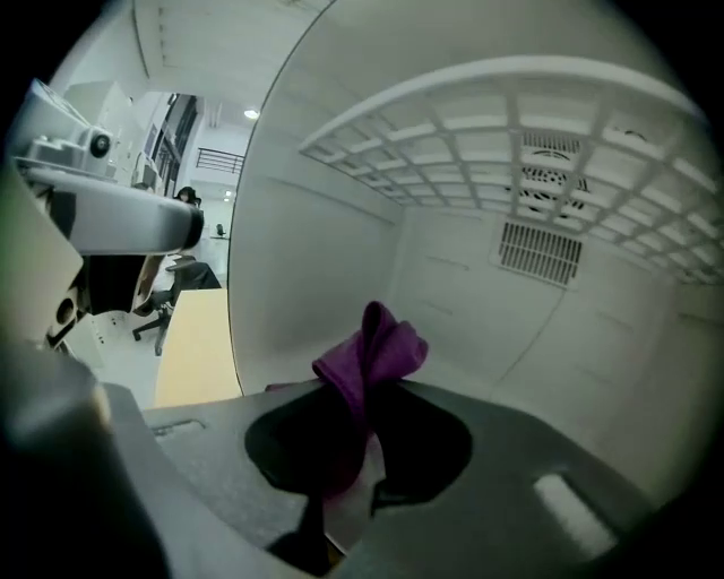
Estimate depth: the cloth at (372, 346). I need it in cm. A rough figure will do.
approximately 10 cm

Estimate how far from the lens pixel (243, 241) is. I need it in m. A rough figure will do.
approximately 0.11 m

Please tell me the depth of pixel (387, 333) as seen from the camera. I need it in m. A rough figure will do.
approximately 0.10 m

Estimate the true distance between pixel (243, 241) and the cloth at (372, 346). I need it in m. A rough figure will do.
approximately 0.12 m

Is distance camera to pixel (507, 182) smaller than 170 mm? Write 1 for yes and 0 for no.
1

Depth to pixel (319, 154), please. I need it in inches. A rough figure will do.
approximately 5 in

